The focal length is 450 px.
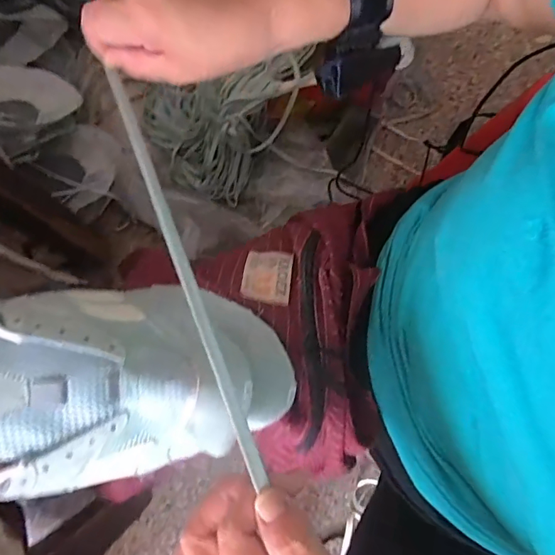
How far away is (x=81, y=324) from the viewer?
0.312 meters

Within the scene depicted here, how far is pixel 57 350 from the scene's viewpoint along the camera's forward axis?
30.1cm

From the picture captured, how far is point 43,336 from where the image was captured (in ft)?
0.994

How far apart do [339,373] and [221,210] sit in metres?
0.460

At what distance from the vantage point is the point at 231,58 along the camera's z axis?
1.042 feet

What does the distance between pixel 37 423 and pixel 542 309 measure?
0.299 meters

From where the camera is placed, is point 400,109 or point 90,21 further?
point 400,109

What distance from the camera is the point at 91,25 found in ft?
1.014

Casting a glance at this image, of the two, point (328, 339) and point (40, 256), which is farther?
point (40, 256)

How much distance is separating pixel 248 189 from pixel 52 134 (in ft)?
1.014

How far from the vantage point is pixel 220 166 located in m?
0.772

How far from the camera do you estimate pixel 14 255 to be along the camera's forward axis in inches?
17.08

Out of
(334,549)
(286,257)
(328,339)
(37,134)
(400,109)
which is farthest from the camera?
(400,109)

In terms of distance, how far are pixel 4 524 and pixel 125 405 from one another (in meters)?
0.136

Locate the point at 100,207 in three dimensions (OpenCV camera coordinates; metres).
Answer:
(-0.305, -0.120, 0.780)

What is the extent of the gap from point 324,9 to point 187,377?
26.5cm

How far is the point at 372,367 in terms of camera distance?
13.86 inches

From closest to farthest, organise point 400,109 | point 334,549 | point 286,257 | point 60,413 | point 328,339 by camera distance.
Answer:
point 60,413 → point 328,339 → point 286,257 → point 334,549 → point 400,109

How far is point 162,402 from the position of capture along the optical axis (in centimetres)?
30.2

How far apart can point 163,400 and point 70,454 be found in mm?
71

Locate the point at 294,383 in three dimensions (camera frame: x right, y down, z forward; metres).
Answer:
(0.013, 0.077, 0.330)

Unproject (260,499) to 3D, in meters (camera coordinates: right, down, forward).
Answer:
(-0.008, 0.110, 0.225)

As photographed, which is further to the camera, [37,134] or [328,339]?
[37,134]
